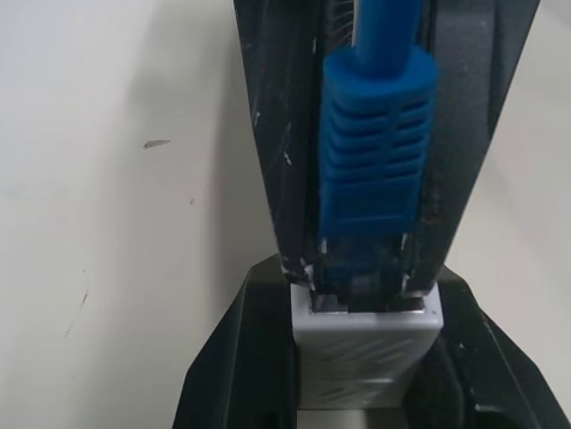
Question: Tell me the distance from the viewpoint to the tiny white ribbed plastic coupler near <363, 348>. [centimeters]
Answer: around 6.7 centimeters

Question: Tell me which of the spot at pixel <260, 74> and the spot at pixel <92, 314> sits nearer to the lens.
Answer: the spot at pixel <260, 74>

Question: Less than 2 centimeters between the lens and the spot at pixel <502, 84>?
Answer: no

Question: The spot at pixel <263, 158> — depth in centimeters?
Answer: around 6.1 centimeters

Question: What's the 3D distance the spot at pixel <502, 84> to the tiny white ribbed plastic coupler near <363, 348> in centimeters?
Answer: around 4.0 centimeters

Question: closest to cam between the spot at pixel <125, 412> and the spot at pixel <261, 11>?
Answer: the spot at pixel <261, 11>

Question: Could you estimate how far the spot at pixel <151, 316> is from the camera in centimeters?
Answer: around 10.4 centimeters

